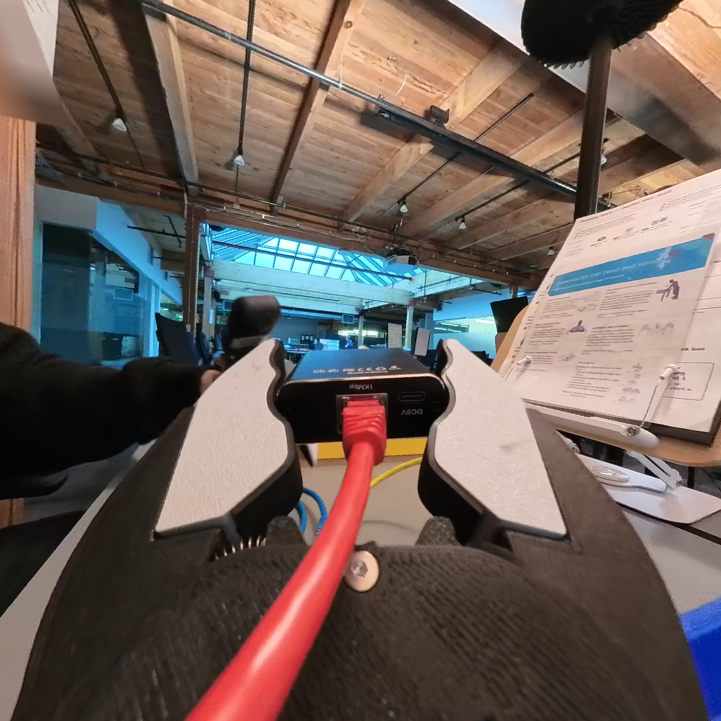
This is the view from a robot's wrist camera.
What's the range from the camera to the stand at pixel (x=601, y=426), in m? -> Roughly 0.355 metres
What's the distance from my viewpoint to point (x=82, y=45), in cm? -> Roughly 268.0 centimetres
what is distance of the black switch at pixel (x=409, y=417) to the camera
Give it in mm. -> Roughly 97 millimetres
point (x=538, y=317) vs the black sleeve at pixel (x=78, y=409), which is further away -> Point (x=538, y=317)
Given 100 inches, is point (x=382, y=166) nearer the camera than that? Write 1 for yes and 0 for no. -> 0
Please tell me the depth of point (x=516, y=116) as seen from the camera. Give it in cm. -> Roughly 314.0 centimetres
